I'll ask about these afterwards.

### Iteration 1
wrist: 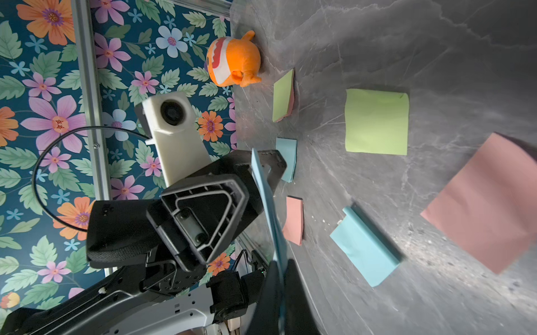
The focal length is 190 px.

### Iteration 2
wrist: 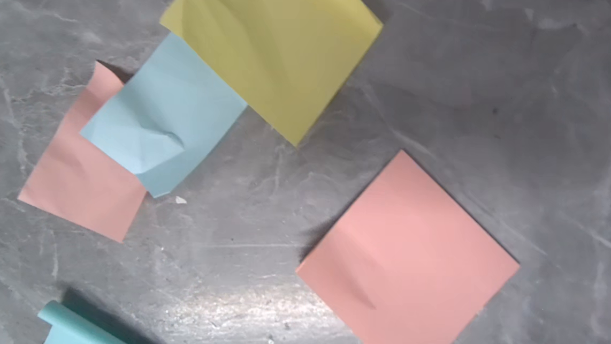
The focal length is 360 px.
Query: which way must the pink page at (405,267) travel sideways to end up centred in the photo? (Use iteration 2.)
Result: left
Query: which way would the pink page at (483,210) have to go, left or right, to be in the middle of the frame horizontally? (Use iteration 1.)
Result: left
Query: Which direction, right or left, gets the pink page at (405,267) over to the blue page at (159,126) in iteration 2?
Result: left
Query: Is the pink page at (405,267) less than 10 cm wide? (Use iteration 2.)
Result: yes
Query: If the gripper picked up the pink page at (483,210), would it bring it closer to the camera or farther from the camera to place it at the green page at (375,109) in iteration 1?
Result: farther
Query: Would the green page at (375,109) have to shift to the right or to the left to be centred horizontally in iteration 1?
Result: left
